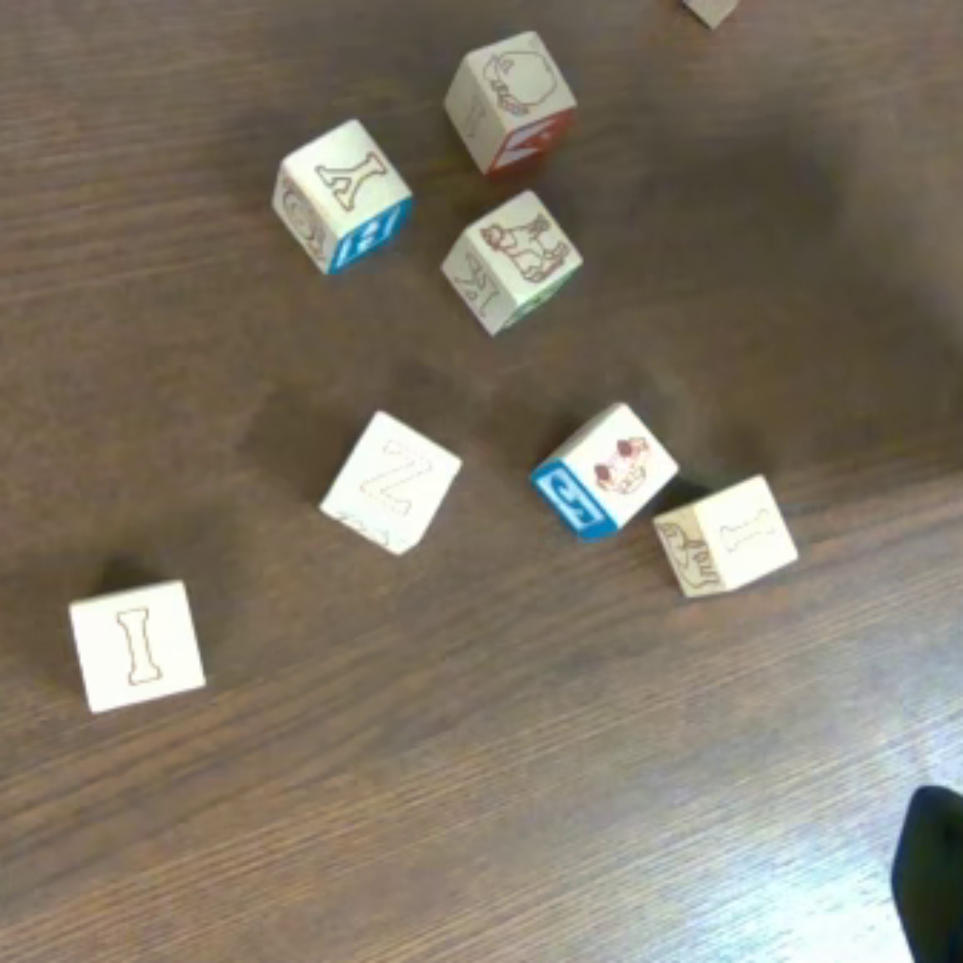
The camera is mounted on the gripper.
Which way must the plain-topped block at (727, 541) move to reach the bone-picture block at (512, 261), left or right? Left
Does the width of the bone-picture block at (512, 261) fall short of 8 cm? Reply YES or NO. YES
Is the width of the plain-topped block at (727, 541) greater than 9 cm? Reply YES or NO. NO
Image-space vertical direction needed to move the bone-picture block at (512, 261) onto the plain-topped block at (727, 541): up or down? Down
